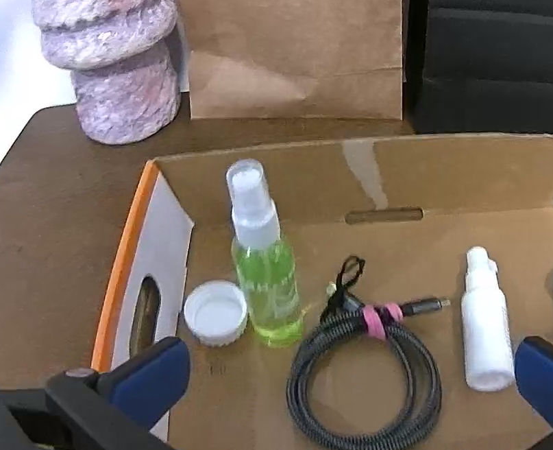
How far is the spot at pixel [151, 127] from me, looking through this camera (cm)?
48.5

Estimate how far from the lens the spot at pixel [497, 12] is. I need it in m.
0.354

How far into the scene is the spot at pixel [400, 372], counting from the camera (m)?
0.293

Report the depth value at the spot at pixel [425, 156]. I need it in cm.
34.4

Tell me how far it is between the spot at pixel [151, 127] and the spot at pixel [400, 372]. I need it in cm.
33.1

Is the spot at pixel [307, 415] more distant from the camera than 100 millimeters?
Yes

